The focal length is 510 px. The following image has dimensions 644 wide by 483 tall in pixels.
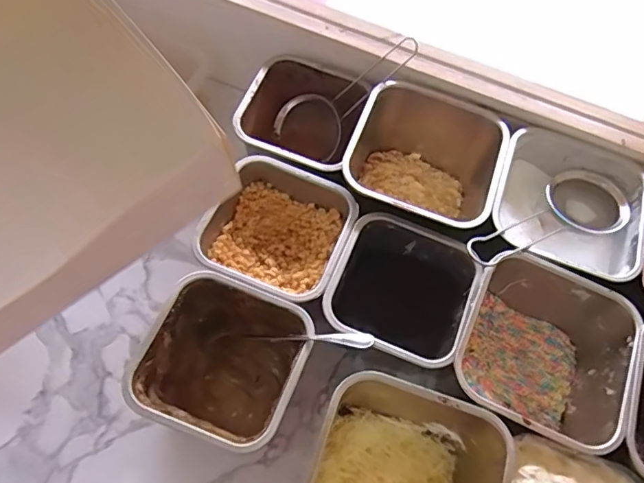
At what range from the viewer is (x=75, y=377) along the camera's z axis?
45.5 centimetres

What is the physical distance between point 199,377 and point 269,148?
0.214 metres

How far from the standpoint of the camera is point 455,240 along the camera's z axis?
437 mm

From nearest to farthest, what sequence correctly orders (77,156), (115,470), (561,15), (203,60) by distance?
(115,470), (77,156), (203,60), (561,15)

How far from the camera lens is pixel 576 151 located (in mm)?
490

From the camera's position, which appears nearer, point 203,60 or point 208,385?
point 208,385

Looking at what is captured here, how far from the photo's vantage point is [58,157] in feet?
1.534

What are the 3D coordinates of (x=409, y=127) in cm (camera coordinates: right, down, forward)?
(9.2, -11.9, 53.9)

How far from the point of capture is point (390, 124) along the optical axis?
53.9cm

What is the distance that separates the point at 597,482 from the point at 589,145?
30.2 cm

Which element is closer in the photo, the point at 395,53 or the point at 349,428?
the point at 349,428

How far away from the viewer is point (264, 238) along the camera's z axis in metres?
0.486

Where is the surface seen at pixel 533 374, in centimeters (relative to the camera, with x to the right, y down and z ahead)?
(20.1, 12.6, 47.0)

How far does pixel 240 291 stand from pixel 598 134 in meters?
0.363

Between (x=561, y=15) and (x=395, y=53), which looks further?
(x=561, y=15)

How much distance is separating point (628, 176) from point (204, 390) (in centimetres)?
44.3

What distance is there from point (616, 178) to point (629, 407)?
227 mm

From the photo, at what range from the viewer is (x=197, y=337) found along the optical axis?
451 millimetres

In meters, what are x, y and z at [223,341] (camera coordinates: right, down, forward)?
(-0.087, 0.089, 0.454)

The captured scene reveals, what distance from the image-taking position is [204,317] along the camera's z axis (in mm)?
454

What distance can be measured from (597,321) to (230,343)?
0.329 metres

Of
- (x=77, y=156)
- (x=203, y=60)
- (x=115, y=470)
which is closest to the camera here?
(x=115, y=470)

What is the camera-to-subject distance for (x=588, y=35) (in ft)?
4.642
